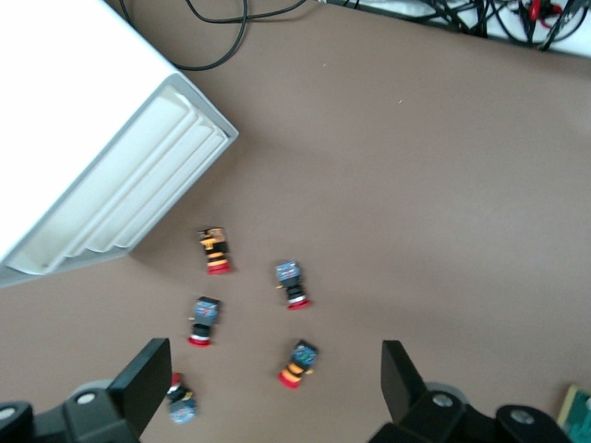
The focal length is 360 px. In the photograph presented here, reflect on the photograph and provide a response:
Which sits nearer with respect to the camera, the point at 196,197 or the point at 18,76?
the point at 18,76

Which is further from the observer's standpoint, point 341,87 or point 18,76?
point 341,87

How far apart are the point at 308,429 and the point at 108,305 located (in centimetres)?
41.3

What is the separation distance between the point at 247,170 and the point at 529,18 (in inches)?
20.44

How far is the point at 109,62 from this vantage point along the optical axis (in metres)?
0.316

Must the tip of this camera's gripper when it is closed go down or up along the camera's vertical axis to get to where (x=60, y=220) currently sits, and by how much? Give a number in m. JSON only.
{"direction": "up", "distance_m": 0.068}

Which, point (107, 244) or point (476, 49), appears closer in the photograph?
point (107, 244)

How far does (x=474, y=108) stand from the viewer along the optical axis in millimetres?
587

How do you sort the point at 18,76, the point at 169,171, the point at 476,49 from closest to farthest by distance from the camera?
1. the point at 18,76
2. the point at 169,171
3. the point at 476,49

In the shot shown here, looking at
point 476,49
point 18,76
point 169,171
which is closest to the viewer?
point 18,76

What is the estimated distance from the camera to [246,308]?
0.616m

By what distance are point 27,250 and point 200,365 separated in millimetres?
358

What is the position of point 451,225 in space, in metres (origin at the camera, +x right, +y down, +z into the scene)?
(0.256, 0.000, 0.599)

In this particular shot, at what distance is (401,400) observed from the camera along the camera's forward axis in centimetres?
12.0

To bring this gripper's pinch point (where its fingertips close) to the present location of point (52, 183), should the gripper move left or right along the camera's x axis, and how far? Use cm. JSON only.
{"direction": "left", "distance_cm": 21.3}

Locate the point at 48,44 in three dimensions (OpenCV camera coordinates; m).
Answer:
(-0.225, -0.163, 0.320)

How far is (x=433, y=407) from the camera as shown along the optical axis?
0.101 meters

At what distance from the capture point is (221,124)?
50.1 cm

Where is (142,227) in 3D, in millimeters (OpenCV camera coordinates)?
(-256, 3, 587)

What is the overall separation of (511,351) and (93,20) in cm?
73.5

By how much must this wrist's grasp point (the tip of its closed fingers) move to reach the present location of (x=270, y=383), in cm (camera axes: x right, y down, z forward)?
(-3.9, 21.3, 45.7)

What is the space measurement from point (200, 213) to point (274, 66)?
0.904 feet

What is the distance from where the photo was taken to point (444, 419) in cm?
9.6

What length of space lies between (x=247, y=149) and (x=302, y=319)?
30.4cm

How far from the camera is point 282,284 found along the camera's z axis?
23.13 inches

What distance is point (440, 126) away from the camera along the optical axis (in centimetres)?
59.1

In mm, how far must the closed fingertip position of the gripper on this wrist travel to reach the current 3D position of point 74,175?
269
